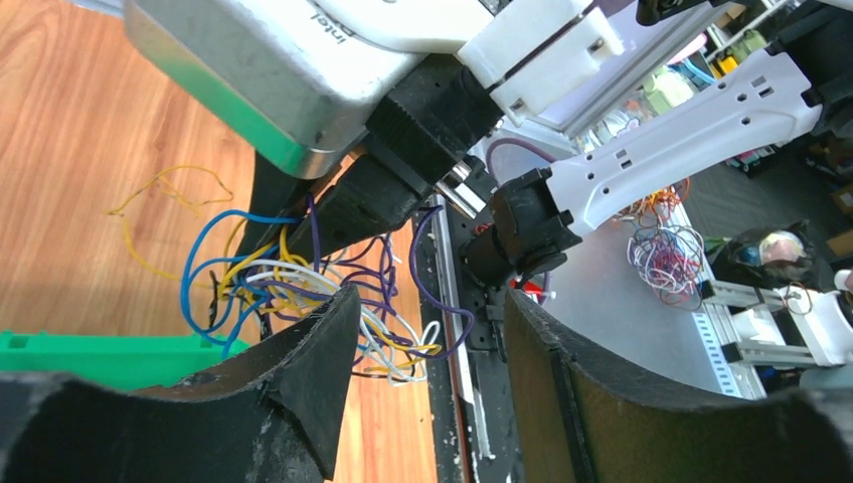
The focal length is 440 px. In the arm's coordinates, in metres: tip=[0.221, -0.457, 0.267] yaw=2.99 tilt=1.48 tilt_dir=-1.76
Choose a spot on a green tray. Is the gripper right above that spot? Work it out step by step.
Green tray: at (129, 362)
Where the gripper would land: (287, 425)
Error right in the image ≈ -0.109 m
Error up in the image ≈ 0.014 m
Image right, in the arm's axes = (cos(yaw), sin(yaw)) = (cos(2.99), sin(2.99)) = (-0.989, 0.151)
Image up, in the arm's axes = (-sin(yaw), cos(yaw)) = (-0.151, -0.989)
Move = error right * image right + error up * image up = -0.109 * (-0.989, 0.151) + 0.014 * (-0.151, -0.989) = (0.106, -0.030) m
Goal = tip + move = (0.221, -0.457) + (0.106, -0.030) = (0.327, -0.487) m
Length of the move = sqrt(0.106^2 + (-0.030)^2) = 0.110 m
Lined up (within 0.02 m)? 0.110 >= 0.02, so no
